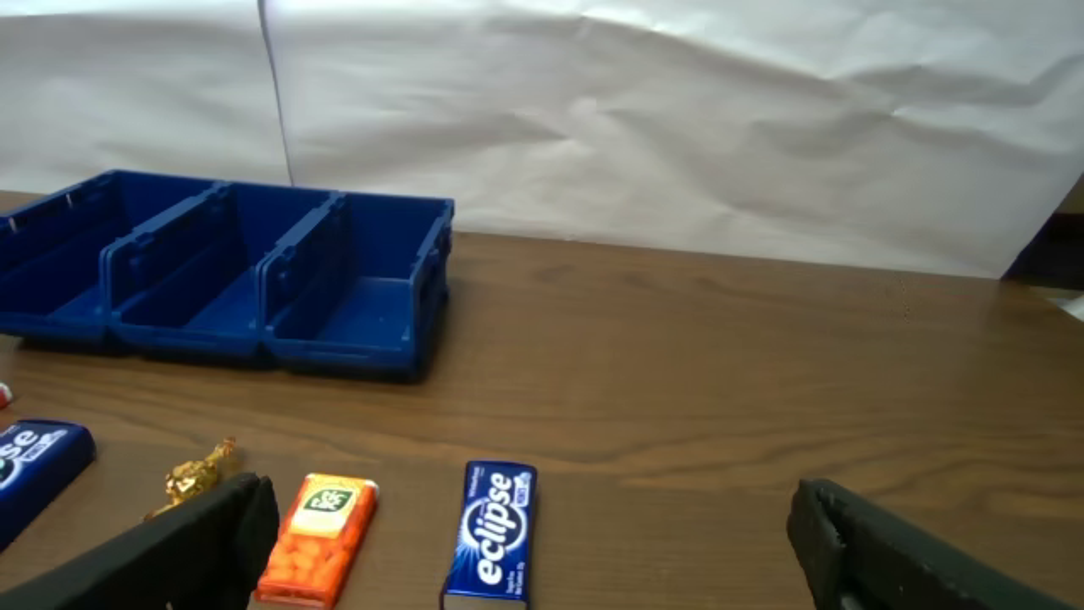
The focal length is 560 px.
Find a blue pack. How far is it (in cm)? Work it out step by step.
Position in the image: (486, 576)
Edge pixels: (457, 534), (531, 539)
Span in the image = sqrt((531 - 457)^2 + (539 - 534)^2) = 74 px
Actual span: about 3.5 cm
Depth = focal length * actual span / span in the image = 560 * 3.5 / 74 = 26.5 cm
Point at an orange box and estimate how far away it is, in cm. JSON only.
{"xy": [322, 532], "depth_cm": 25.8}
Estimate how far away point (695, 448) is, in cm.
35.4
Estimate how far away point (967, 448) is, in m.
0.375
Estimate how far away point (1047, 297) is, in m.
0.601
